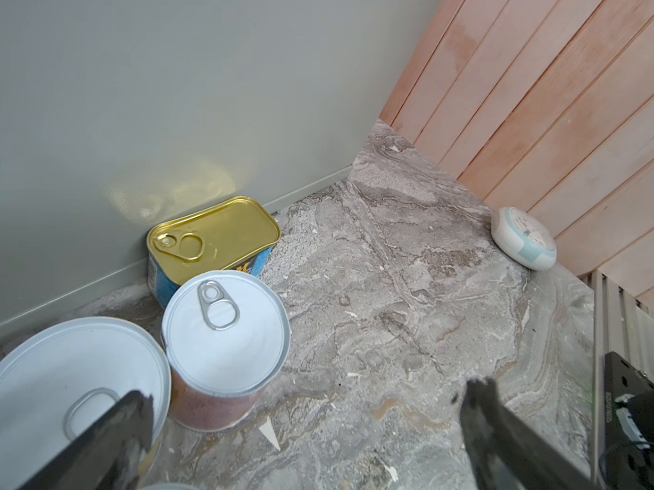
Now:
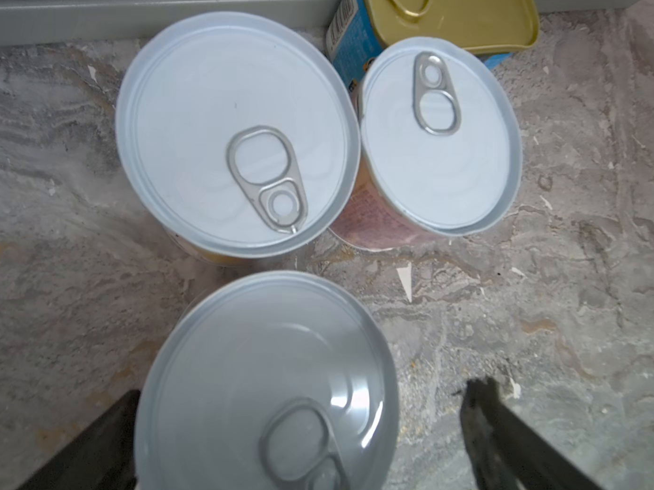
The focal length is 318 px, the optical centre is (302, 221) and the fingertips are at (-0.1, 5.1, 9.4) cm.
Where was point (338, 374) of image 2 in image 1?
out of view
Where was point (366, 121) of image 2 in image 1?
[170, 347]
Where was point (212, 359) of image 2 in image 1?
out of view
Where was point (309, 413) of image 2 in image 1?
out of view
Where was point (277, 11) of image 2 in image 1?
[102, 285]
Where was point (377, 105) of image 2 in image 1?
[177, 331]
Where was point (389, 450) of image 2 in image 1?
out of view
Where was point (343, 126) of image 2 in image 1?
[155, 357]
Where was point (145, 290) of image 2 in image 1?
out of view
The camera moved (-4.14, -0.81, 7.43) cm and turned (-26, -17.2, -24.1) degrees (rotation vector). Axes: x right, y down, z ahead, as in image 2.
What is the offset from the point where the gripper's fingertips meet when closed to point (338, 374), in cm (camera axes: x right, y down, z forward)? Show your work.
Same point in image 1: out of view, so can't triangulate
Depth ~ 9.7 cm
Right of the camera ~ 1.1 cm
Down from the camera ~ 4.4 cm
From the fingertips = (right, down, depth) - fingertips = (1.1, 4.4, 9.7) - (-0.1, 5.1, 9.4) = (1.2, -0.7, 0.3) cm
Between the fingers? maybe
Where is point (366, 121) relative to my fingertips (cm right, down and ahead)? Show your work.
Same point in image 1: (170, 347)
Lens distortion: small
With the camera's turn undone = (170, 347) rotated by (26, 17.2, 24.1) degrees = (268, 158)
Disparity in x = 268 - 366 = -98 px
Pixels from centre = 268 - 302 = -34 px
Depth = (focal length * move right - pixels from centre * move ahead) / disparity = (318 * (-4.14) - (-34) * 7.43) / (-98) = (-1316.52 - (-252.62)) / (-98) = -1063.9 / (-98) = 10.9 cm
Right of the camera ~ 2.2 cm
Down from the camera ~ -3.2 cm
From the fingertips = (right, down, depth) - fingertips = (2.2, -3.2, 10.9) - (-0.1, 5.1, 9.4) = (2.3, -8.3, 1.5) cm
Between the fingers? no
